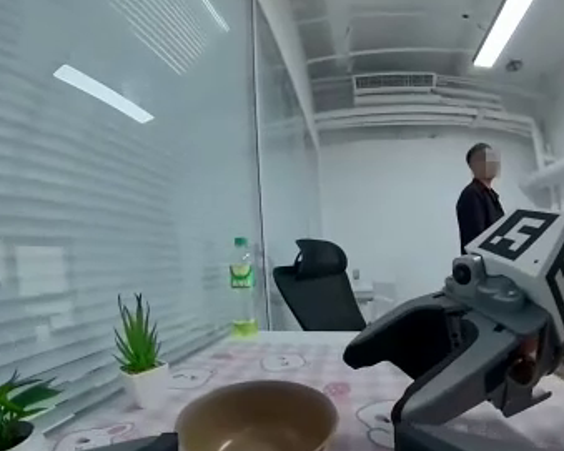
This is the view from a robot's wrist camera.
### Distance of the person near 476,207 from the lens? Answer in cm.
136.0 centimetres

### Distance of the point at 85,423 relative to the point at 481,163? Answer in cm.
211.0 centimetres

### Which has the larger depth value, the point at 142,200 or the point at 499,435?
the point at 142,200

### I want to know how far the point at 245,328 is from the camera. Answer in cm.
56.1 centimetres

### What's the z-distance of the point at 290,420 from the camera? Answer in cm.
16.9 centimetres

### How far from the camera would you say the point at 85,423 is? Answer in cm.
17.4 centimetres

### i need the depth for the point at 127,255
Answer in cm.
35.6 centimetres

